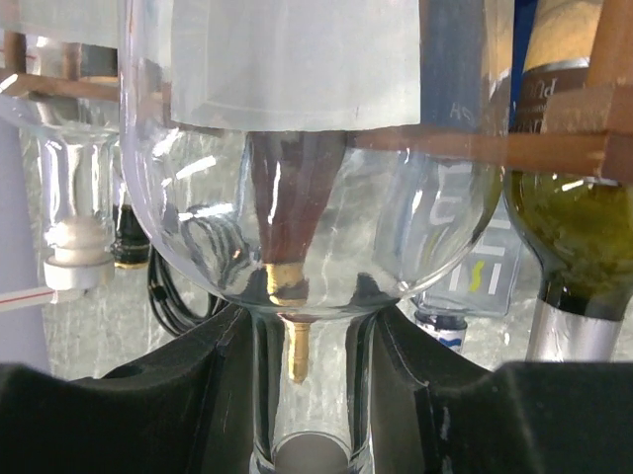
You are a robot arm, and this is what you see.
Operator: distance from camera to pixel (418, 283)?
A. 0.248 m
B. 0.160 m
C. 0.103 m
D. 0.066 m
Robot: C.
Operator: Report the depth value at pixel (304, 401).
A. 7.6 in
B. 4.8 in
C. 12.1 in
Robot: B.
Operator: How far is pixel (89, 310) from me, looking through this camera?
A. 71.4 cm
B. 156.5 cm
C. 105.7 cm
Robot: A.
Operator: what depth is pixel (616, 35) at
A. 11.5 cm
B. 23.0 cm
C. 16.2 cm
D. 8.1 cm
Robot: D.
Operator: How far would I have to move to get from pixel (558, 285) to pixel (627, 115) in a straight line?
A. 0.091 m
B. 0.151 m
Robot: A.
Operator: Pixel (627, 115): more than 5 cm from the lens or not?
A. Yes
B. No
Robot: A.
